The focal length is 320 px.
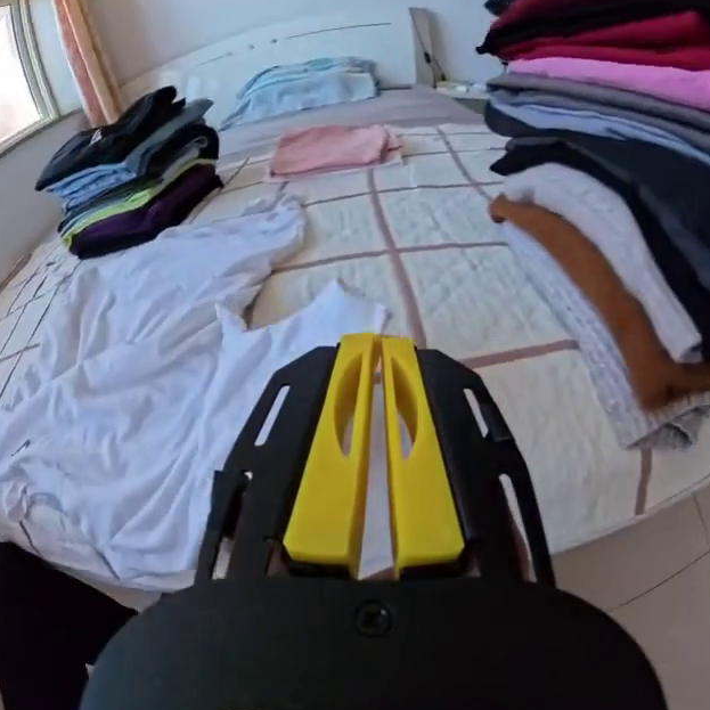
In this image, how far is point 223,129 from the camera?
1.241 m

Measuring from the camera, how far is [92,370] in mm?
331

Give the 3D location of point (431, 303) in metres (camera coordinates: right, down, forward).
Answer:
(0.076, -0.052, 0.312)

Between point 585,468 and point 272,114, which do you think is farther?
point 272,114

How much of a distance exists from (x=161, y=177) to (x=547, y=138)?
63.8cm

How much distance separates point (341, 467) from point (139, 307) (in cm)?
44.8

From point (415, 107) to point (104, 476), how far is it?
1293 millimetres

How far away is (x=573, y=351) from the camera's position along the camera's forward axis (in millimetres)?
246

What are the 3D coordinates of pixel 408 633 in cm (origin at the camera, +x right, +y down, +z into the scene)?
(0.8, 4.5, 3.9)

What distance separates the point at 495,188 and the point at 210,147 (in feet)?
2.135

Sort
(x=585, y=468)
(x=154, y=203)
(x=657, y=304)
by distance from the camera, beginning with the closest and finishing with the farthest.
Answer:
(x=657, y=304)
(x=585, y=468)
(x=154, y=203)

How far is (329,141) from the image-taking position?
0.636 m

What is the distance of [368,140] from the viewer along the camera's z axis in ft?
1.957

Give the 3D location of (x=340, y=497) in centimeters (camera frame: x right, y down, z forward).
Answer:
(-0.4, 3.2, 6.7)

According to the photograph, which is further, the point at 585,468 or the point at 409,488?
the point at 585,468

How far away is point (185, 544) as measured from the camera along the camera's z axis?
0.219 m

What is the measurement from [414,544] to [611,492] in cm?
24.7

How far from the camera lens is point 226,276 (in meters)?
0.397

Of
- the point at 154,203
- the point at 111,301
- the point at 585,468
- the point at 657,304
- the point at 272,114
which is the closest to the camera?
the point at 657,304

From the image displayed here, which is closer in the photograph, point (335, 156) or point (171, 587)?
point (171, 587)

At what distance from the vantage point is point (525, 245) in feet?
1.032

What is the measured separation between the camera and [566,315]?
255 millimetres

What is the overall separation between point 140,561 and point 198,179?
27.97 inches
